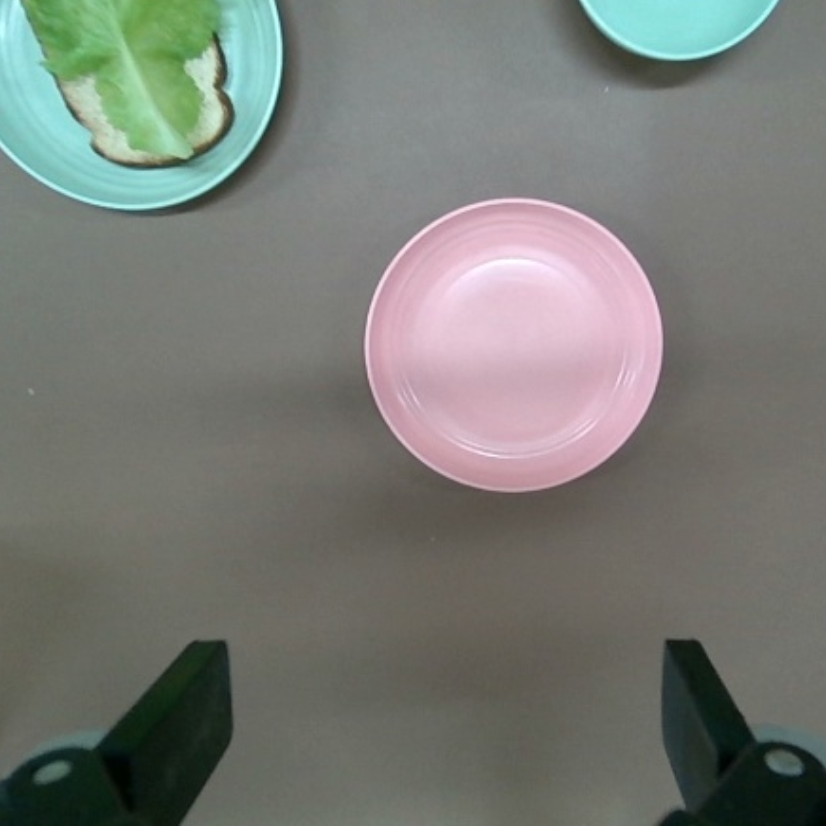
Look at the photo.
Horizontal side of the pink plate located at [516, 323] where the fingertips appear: left
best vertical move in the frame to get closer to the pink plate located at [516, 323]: up
